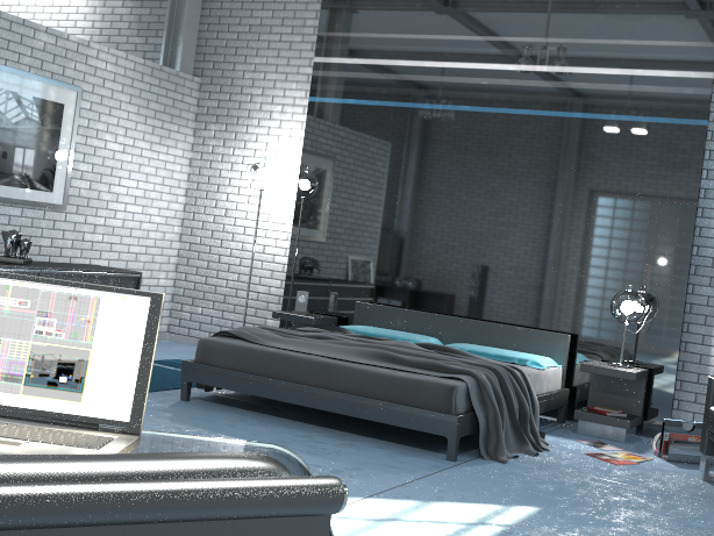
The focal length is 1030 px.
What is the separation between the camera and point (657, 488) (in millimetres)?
5761

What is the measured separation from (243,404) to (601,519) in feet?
8.96

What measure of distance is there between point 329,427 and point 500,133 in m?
3.05

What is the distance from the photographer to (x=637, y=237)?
7671 mm

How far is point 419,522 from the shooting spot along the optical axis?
14.5 feet

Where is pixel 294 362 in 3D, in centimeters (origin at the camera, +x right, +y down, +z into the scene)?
(-38, 57, 632)

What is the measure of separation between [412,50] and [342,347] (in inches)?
122

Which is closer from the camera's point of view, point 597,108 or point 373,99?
point 597,108

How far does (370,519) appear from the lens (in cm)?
439

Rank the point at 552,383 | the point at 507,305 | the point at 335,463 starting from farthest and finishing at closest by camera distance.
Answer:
the point at 507,305 → the point at 552,383 → the point at 335,463

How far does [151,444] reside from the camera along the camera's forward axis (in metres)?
1.99

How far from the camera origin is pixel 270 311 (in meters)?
9.30

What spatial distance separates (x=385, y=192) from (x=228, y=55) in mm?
2204

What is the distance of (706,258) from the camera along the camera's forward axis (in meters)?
7.58

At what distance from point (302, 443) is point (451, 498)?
1139 millimetres

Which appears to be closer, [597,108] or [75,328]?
[75,328]

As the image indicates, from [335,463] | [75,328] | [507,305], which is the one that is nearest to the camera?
[75,328]

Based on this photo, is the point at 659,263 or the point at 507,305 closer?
the point at 659,263

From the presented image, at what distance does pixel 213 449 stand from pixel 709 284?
6255mm

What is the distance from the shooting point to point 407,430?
6.60 m

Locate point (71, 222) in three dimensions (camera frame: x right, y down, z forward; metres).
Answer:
(-2.34, -0.37, 8.50)

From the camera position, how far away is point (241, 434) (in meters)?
5.83

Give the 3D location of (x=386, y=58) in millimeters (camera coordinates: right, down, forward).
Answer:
(252, -1777, 8692)
